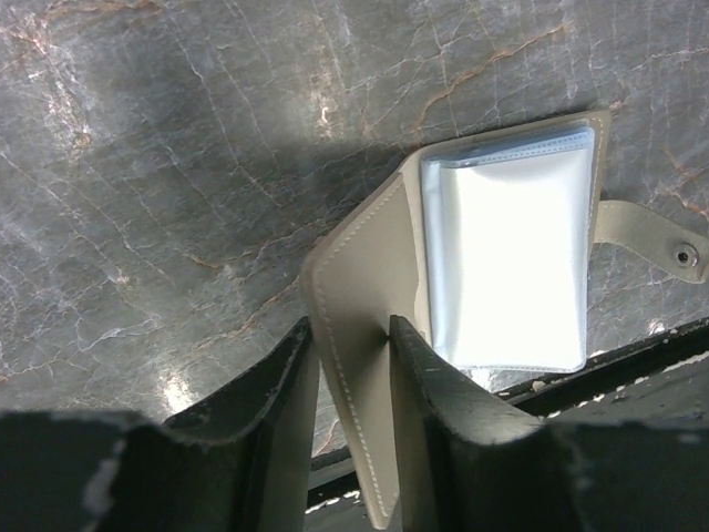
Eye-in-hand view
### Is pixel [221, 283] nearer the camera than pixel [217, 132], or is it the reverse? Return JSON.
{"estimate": "pixel [217, 132]"}

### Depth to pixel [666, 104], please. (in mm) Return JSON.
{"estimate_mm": 198}

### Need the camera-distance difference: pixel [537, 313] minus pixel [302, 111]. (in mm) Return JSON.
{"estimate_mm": 44}

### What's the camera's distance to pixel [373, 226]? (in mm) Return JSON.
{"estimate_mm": 139}

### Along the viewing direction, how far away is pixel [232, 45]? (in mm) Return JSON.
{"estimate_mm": 134}

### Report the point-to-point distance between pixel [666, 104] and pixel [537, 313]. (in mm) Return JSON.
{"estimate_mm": 104}

